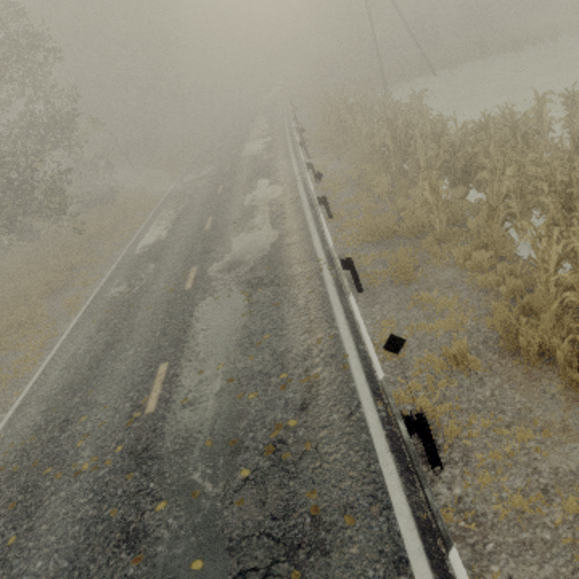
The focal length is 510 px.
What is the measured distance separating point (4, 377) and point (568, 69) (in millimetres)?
27326

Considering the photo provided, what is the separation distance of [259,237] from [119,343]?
5272 millimetres

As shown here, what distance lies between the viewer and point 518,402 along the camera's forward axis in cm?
669

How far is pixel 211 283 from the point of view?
13726 millimetres

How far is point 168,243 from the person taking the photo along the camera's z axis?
1882 centimetres

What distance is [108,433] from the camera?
9.33m

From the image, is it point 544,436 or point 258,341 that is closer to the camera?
point 544,436

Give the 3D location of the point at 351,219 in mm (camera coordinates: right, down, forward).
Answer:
(1868, -2124, 14998)

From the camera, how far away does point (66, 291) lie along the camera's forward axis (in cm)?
1900

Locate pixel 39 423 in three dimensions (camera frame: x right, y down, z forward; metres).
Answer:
(-4.75, 2.51, 10.70)

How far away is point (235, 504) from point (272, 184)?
1635cm

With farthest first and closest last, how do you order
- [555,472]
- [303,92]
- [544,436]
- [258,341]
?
[303,92]
[258,341]
[544,436]
[555,472]

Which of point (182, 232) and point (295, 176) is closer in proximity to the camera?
point (182, 232)

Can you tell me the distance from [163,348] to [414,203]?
7.46 meters

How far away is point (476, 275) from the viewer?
9.67 m

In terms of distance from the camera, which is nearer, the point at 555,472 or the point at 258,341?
the point at 555,472

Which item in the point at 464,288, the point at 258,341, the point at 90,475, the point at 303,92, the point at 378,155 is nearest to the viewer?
the point at 90,475

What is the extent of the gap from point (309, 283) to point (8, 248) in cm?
2336

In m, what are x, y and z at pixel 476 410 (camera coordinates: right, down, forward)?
(2.52, 1.60, 6.86)

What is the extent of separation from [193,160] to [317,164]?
55.0 ft

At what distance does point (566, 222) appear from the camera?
9079mm

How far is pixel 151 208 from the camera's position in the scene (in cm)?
2656
